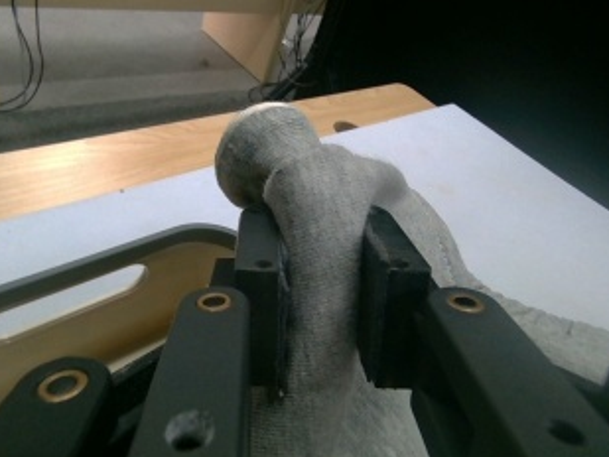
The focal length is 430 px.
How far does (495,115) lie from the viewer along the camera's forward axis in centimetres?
114.6

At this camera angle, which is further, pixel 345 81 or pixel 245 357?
pixel 345 81

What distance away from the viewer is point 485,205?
0.55 meters

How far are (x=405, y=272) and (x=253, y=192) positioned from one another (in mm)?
44

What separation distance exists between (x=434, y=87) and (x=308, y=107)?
0.80 m

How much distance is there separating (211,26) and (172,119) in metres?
0.87

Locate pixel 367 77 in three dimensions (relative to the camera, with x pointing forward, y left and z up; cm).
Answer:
(151.5, -21.6, 52.5)

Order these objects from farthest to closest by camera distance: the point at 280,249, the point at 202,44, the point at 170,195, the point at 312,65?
the point at 202,44, the point at 312,65, the point at 170,195, the point at 280,249

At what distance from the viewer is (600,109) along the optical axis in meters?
0.95

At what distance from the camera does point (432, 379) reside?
0.07 meters

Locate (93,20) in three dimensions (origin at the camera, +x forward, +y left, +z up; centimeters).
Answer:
(194.4, 100.0, 98.7)

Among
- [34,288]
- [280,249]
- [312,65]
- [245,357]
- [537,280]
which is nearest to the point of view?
[245,357]

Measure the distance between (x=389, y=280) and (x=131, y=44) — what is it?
2.17 m

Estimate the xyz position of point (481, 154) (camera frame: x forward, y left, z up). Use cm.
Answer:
(64.4, -25.6, 10.7)

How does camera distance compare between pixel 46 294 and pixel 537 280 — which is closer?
pixel 46 294

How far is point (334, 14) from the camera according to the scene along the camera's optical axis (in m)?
1.53

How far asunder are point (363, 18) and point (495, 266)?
1272 mm

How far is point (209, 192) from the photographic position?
0.40 metres

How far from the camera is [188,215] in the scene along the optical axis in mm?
371

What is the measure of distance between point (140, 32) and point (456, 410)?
90.83 inches

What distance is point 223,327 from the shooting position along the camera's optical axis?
0.07 m

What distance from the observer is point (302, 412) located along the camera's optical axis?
3.30 inches

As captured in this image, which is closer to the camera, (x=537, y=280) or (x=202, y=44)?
(x=537, y=280)
